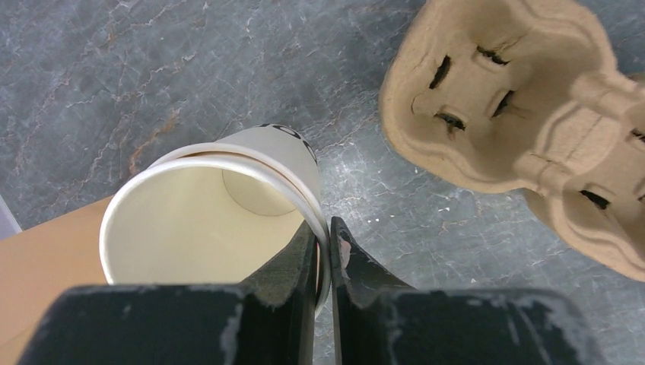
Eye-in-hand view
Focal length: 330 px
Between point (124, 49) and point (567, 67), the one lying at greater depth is point (124, 49).
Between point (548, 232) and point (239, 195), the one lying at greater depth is point (548, 232).
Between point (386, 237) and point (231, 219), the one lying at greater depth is point (386, 237).
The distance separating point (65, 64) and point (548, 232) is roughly 45.5 cm.
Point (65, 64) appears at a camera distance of 30.2 cm.
